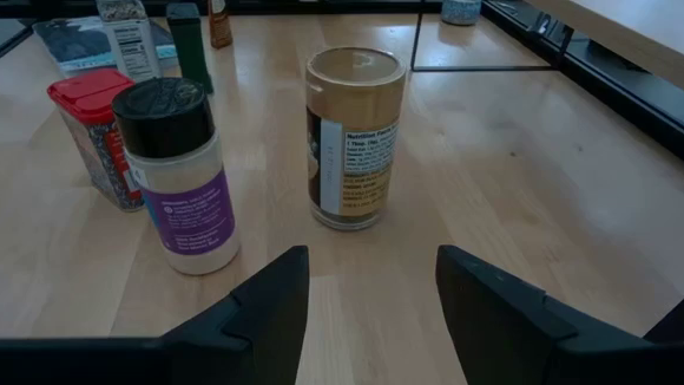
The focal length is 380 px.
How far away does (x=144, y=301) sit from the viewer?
0.738ft

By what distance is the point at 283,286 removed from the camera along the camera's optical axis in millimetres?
77

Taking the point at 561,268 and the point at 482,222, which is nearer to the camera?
the point at 561,268

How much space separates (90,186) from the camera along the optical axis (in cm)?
30.2

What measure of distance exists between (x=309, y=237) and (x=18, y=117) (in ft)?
1.104

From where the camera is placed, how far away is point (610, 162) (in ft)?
1.173

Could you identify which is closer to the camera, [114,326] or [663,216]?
[114,326]

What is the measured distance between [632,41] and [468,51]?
15.87 inches

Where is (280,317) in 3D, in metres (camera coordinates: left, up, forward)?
(0.012, -0.024, 0.072)

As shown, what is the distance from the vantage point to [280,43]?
55.0cm

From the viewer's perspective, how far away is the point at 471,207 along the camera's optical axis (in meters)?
0.301

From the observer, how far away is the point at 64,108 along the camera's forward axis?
9.58 inches

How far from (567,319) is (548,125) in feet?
1.298

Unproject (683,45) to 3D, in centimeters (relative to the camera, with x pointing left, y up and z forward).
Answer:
(-14.8, 6.4, 16.6)

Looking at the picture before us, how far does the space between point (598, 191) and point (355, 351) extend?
0.836ft

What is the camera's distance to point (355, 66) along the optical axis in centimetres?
23.0

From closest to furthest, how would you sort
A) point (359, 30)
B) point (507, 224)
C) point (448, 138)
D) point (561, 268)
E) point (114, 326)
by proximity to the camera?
point (114, 326)
point (561, 268)
point (507, 224)
point (448, 138)
point (359, 30)

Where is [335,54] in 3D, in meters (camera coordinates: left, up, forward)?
(0.004, 0.085, 0.236)

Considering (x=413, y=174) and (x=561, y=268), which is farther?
(x=413, y=174)

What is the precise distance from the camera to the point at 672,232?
29.0 centimetres

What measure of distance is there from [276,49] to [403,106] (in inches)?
8.80

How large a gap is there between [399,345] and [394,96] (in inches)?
5.51

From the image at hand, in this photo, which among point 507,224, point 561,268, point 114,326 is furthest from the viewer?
point 507,224
